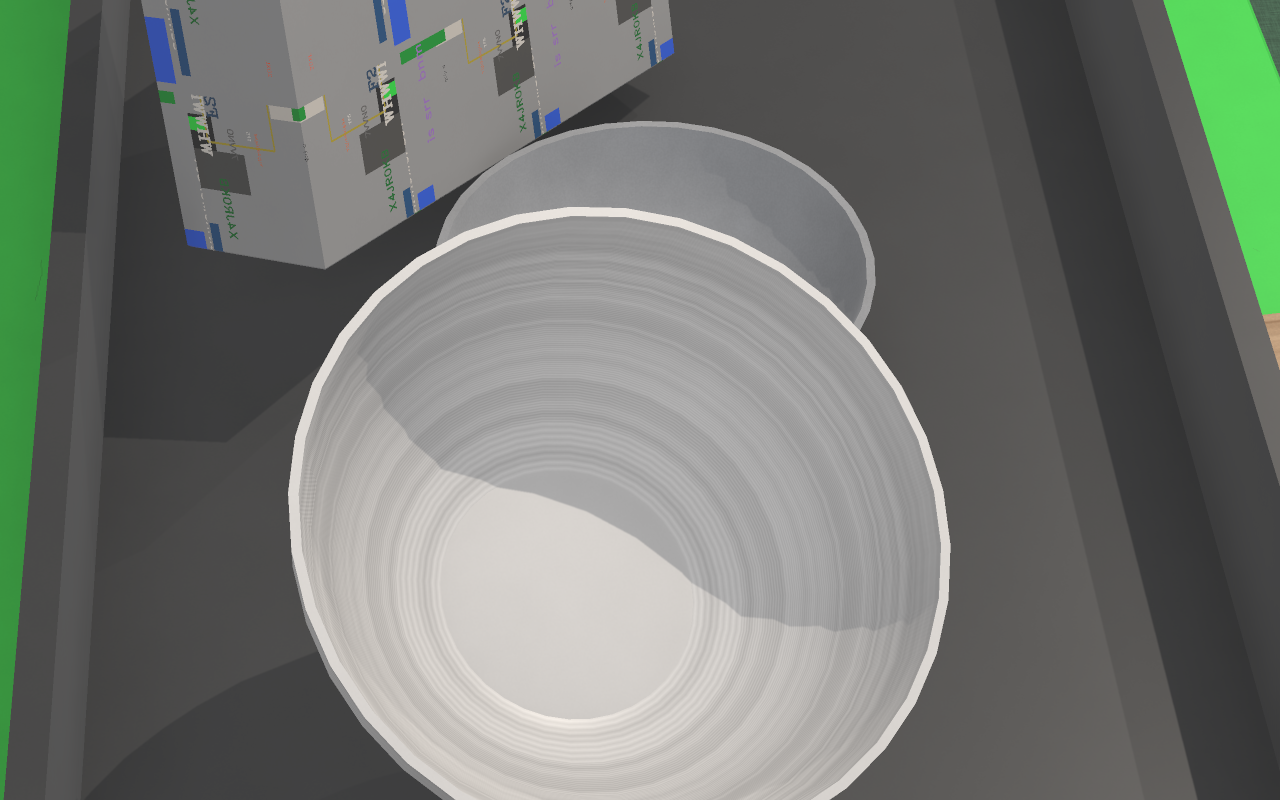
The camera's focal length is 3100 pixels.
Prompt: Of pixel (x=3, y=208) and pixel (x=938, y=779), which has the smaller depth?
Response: Pixel (x=938, y=779)

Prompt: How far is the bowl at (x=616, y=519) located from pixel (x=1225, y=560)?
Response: 21.4 cm

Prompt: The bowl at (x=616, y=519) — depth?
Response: 97.8 cm

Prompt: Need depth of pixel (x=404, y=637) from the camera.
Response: 94.1 cm

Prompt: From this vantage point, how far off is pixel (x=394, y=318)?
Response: 92.3 cm

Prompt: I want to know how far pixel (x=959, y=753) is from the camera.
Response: 98.5 cm

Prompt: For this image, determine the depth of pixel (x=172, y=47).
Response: 103.9 cm

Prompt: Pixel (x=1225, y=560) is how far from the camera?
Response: 104.0 cm

